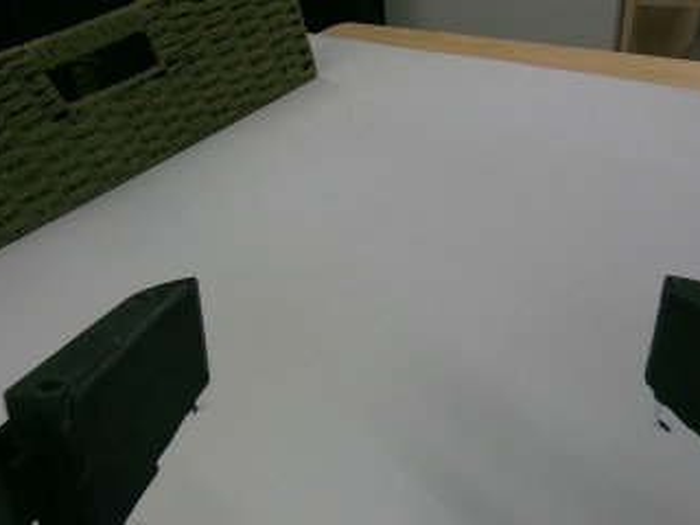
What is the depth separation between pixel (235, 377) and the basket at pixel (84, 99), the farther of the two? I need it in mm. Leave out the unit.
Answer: 146
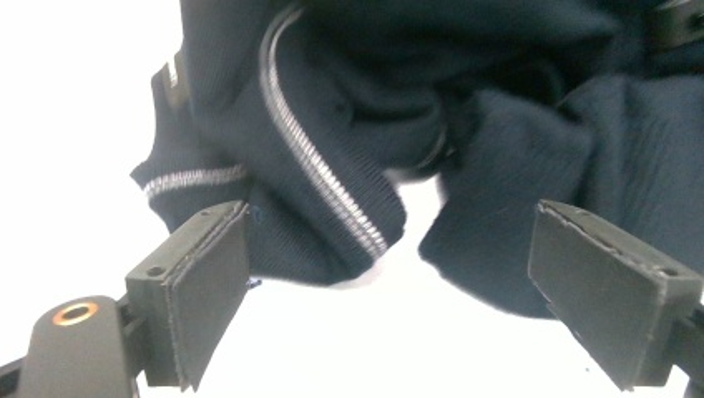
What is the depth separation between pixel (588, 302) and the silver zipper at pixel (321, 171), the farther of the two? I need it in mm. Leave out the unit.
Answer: 54
